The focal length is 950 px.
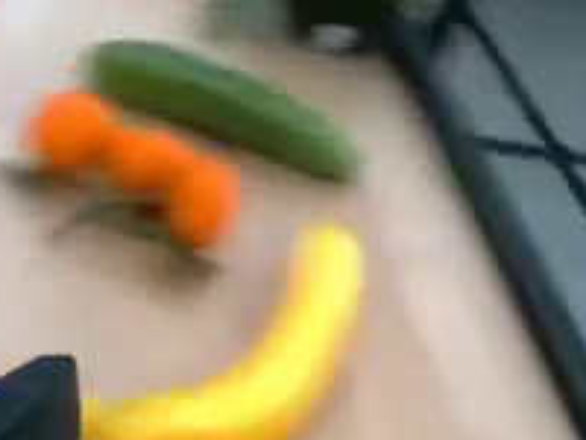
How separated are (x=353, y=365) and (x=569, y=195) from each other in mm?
1921

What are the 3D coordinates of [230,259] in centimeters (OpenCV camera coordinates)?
(-3.2, 2.0, 47.4)

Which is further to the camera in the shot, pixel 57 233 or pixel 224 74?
pixel 224 74

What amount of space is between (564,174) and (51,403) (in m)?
2.330

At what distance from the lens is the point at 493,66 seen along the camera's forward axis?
264.5 centimetres

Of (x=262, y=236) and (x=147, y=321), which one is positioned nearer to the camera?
(x=147, y=321)

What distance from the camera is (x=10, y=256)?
0.431 m

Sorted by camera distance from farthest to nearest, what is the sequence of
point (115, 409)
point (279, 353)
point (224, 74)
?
point (224, 74), point (279, 353), point (115, 409)

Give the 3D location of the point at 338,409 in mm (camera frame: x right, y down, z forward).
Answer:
(20, 84, 421)

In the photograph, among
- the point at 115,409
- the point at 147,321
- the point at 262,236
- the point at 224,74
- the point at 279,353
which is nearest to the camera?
the point at 115,409

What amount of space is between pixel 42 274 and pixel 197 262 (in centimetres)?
7.6

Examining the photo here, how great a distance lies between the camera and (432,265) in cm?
51.8

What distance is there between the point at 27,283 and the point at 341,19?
0.997ft

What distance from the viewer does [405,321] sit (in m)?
0.478

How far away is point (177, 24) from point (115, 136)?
0.609 ft

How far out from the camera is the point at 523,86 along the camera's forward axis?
2.607 m

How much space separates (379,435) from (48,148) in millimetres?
207

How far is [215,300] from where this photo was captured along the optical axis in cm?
45.0

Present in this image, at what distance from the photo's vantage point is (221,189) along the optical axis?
44.4 cm

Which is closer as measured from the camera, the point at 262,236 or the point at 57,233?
the point at 57,233

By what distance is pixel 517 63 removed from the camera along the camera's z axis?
270.1cm

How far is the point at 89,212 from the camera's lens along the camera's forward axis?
462 mm

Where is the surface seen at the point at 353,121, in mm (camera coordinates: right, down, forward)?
(38, -63, 607)
